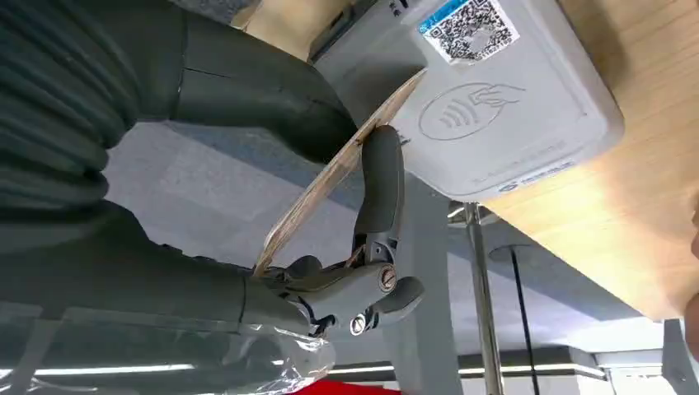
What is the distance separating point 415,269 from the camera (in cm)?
127.2
